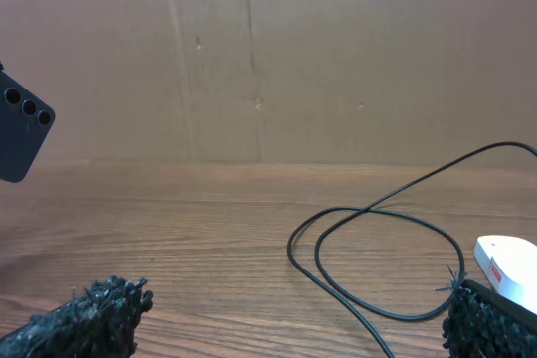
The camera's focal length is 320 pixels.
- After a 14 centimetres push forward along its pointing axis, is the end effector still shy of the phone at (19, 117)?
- Yes
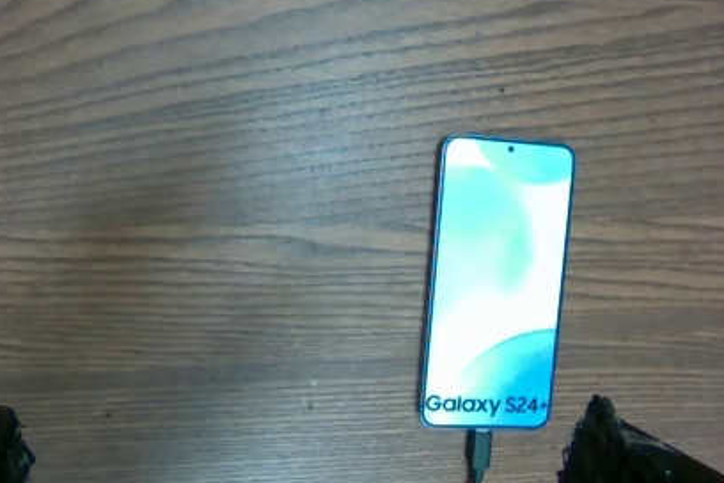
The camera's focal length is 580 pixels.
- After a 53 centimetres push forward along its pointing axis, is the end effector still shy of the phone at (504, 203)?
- No
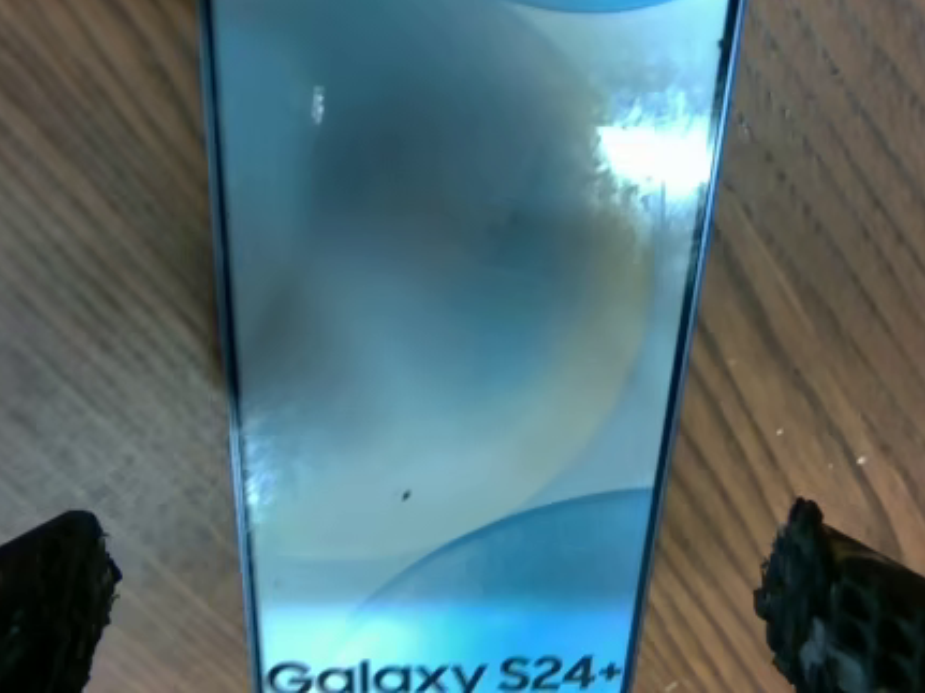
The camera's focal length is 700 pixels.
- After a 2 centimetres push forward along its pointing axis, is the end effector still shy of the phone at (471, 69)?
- Yes
